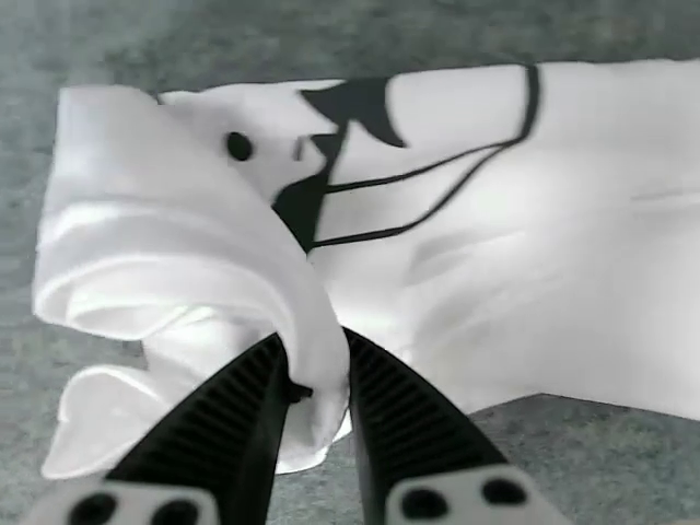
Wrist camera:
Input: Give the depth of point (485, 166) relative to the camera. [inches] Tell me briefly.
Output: 6.0 inches.
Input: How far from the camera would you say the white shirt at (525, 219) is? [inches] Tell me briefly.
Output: About 6.3 inches from the camera.
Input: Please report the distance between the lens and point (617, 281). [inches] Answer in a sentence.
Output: I'd say 6.5 inches.
